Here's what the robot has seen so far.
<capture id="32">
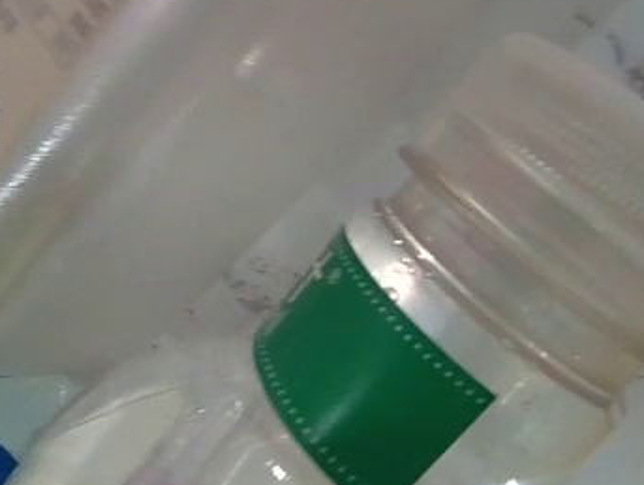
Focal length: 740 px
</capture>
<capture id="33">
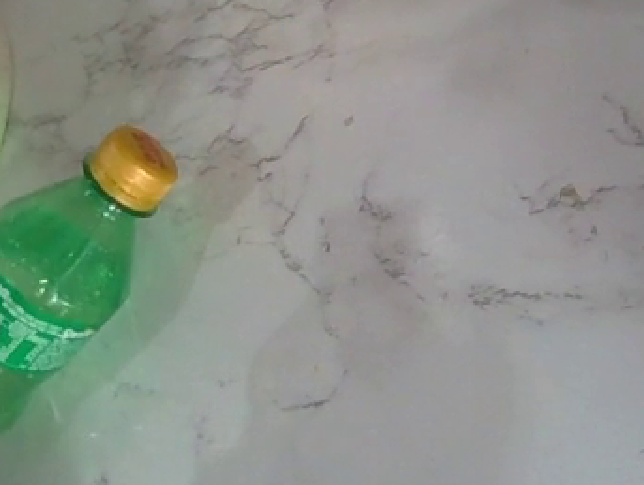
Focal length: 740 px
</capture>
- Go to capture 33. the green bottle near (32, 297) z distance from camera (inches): 10.0
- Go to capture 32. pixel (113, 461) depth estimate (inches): 3.4
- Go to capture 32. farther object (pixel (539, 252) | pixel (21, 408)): pixel (21, 408)
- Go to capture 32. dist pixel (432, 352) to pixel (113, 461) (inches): 1.6
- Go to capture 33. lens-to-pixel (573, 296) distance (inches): 7.2
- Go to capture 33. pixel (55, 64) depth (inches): 16.2
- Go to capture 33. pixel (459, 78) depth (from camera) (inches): 8.8
